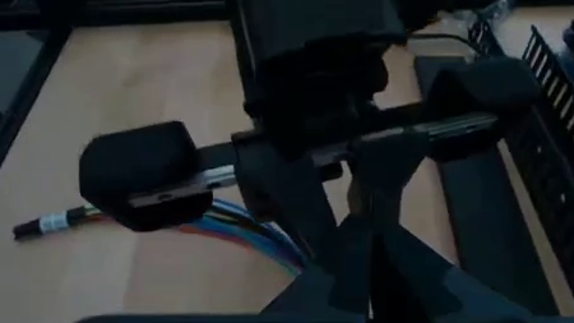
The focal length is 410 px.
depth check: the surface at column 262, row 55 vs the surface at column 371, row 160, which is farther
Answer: surface at column 371, row 160
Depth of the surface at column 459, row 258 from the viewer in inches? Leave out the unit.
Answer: 10.6
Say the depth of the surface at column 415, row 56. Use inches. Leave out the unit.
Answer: 16.2
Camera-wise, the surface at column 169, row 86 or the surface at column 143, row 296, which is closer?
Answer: surface at column 143, row 296
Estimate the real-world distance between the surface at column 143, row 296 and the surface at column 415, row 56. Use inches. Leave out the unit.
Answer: 12.8
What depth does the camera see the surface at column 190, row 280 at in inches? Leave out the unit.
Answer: 10.8
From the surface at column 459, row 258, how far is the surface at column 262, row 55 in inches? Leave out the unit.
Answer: 8.5
